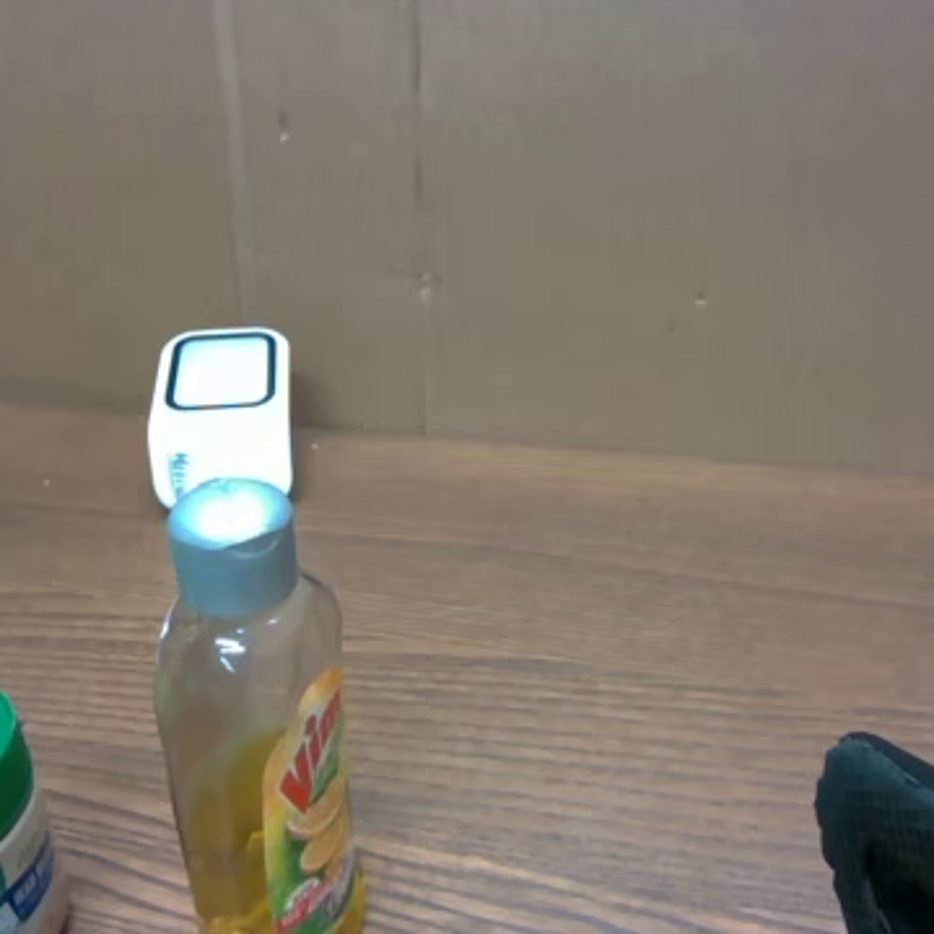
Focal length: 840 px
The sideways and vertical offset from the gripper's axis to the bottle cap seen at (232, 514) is 46 millimeters to the left and 26 millimeters down.
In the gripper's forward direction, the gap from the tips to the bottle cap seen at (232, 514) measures 110 millimeters.
